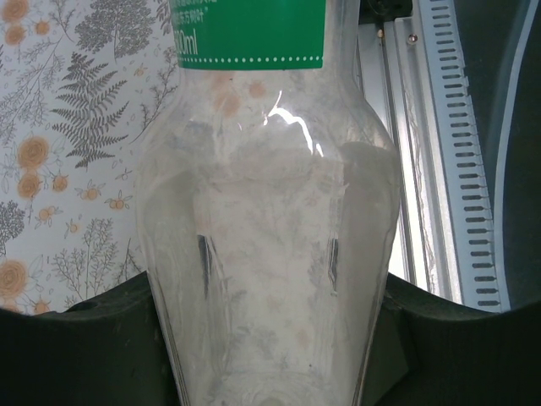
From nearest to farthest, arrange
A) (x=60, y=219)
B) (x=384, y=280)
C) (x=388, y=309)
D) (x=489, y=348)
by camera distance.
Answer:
(x=489, y=348) → (x=388, y=309) → (x=384, y=280) → (x=60, y=219)

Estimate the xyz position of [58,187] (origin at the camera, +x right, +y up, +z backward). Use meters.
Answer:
(-0.240, 0.019, -0.378)

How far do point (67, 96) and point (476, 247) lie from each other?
48.8 cm

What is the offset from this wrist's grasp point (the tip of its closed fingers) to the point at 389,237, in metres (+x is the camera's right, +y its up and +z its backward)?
(0.116, -0.014, -0.169)

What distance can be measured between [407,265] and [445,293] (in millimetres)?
41

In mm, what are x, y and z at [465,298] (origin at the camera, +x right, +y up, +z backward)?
(184, -88, -305)

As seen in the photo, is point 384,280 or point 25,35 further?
point 25,35

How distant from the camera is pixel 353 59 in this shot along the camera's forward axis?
37.0 cm

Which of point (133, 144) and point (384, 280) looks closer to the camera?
point (384, 280)

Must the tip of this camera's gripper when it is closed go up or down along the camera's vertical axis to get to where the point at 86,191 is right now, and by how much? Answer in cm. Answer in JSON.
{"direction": "up", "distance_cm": 3.2}

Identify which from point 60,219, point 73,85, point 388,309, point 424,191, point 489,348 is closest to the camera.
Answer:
point 489,348

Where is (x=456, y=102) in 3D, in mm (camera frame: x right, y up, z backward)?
(200, 107, -347)

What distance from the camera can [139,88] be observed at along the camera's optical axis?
394 millimetres

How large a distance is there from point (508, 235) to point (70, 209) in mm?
457

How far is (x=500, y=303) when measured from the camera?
301mm

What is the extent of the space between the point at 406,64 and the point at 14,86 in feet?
1.566

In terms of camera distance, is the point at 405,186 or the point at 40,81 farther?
the point at 40,81

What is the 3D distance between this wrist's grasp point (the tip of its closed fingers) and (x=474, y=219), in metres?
0.263

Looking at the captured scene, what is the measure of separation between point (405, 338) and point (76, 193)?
39.8cm

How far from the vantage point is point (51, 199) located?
0.376 meters

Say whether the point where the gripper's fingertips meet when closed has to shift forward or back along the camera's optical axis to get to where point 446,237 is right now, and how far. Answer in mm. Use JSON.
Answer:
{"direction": "forward", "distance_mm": 170}

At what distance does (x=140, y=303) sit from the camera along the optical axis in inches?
3.07

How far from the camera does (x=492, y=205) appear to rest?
12.62 inches

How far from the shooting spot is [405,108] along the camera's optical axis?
352 mm

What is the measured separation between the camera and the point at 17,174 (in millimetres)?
388

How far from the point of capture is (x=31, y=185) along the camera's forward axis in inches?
15.08

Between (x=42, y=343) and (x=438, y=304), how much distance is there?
0.077 m
